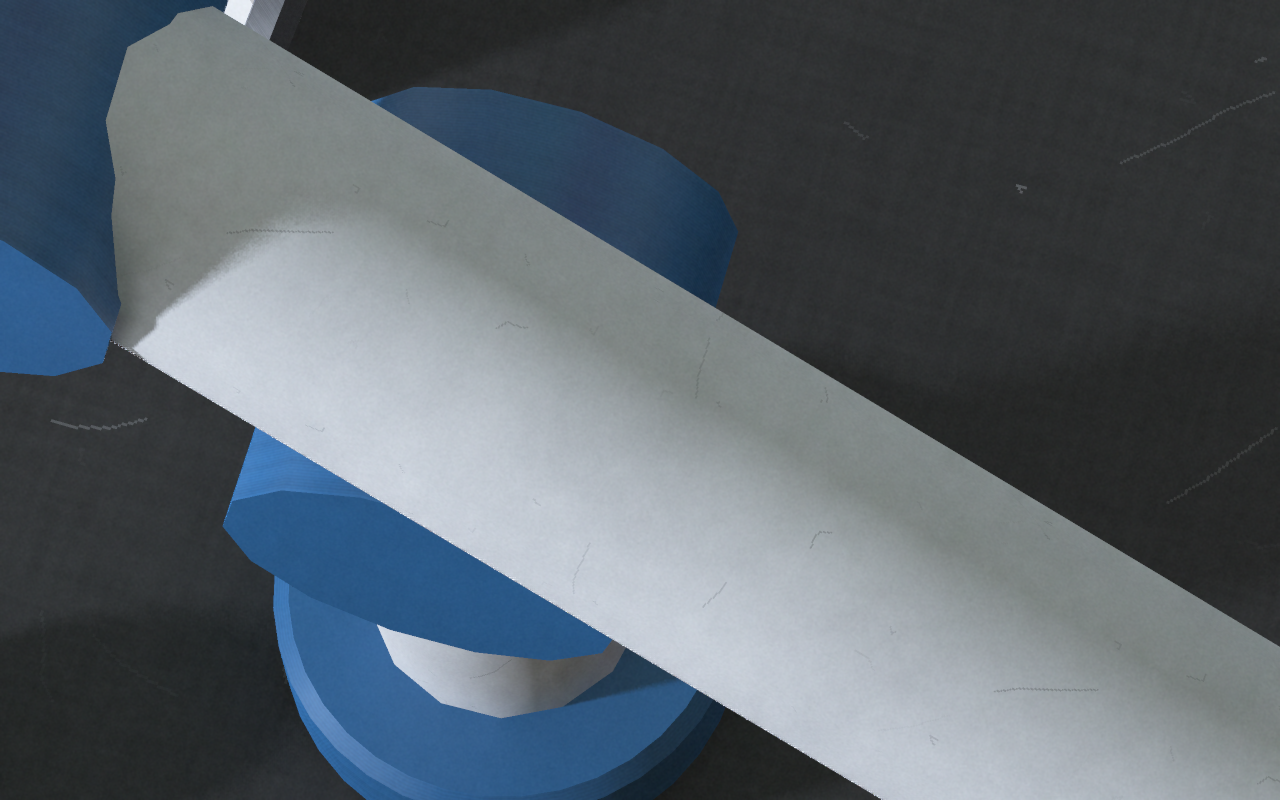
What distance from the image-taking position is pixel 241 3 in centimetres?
116.6

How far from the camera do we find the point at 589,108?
1.205 metres

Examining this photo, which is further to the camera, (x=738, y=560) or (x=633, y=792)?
(x=633, y=792)

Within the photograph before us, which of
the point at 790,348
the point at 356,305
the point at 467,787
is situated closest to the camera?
the point at 356,305

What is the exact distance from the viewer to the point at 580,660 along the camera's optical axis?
3.569ft

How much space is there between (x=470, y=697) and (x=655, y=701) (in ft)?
0.148

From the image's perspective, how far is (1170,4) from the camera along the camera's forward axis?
1.213m

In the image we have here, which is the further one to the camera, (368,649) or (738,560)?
(368,649)

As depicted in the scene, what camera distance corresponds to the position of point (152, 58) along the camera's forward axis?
88.2 centimetres

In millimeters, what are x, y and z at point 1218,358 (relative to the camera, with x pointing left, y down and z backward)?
(-147, -11, -1178)

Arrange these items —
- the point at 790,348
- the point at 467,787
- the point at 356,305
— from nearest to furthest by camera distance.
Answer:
the point at 356,305 → the point at 467,787 → the point at 790,348

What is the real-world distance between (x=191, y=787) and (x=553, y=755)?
9.7 centimetres

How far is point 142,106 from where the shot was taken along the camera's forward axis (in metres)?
0.878

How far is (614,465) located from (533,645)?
123 mm

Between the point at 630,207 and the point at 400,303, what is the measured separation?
0.327ft

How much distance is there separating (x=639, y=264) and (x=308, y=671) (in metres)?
0.237

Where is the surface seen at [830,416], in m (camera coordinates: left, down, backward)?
(-0.037, 0.003, -0.898)

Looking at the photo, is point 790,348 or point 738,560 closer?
point 738,560

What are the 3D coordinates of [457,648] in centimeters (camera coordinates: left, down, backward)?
(4.2, 5.7, -106.6)

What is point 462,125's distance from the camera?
0.969 meters

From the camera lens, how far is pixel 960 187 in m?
1.195

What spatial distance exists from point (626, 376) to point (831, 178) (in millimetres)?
320

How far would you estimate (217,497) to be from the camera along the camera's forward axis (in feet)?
3.830
